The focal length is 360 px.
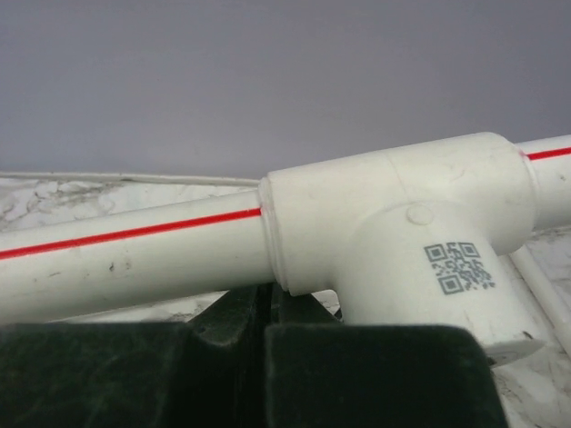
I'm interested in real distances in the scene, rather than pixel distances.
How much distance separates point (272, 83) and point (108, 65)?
0.226 meters

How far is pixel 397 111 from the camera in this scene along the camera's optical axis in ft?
1.597

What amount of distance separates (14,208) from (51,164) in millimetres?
101

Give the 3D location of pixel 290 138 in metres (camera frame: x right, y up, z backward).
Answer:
(0.008, 0.116, -0.550)

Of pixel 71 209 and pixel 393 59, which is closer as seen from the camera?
pixel 393 59

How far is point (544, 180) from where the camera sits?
0.302 ft

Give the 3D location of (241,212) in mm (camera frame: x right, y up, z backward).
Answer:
(-12, 0, -97)

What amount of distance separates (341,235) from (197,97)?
47.6 centimetres

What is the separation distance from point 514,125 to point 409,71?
175 millimetres

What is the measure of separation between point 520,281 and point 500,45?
30.2 cm

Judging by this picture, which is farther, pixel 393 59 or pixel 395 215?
pixel 393 59

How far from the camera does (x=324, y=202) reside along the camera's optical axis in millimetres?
92

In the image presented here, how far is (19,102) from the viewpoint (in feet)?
1.831

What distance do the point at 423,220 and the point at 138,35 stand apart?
0.473m

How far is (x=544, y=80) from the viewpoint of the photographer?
0.425 m

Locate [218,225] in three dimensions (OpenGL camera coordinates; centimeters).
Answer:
(-1.8, -0.3, -9.6)

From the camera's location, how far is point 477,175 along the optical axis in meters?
0.091

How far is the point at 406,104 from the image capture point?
476 mm

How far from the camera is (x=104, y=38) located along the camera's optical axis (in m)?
0.451

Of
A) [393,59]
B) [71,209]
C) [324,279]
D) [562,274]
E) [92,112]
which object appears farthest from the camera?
[71,209]

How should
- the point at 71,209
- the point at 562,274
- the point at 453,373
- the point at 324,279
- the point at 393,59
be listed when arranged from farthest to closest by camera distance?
the point at 71,209
the point at 562,274
the point at 393,59
the point at 324,279
the point at 453,373

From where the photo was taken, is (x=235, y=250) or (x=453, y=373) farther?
(x=235, y=250)

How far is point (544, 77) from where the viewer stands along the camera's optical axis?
42.2 cm
